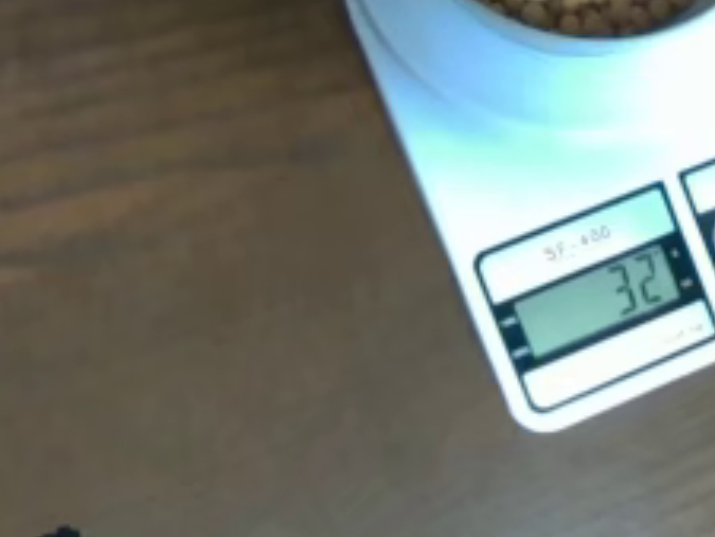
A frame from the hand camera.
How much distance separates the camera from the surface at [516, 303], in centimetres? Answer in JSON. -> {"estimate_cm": 32.9}
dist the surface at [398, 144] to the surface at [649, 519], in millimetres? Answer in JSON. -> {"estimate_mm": 152}
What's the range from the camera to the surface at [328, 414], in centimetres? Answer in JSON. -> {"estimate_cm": 34.9}
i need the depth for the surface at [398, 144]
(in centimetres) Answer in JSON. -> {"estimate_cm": 35.9}
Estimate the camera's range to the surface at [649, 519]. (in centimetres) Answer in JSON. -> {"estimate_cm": 33.4}
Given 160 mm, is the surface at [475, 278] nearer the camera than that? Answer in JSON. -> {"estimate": false}
